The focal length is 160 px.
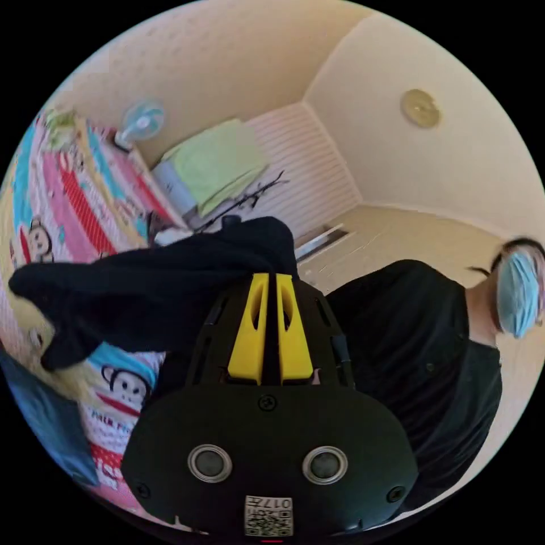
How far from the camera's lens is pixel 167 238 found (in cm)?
73.0

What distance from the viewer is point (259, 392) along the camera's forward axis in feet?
0.160

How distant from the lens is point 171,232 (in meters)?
0.781
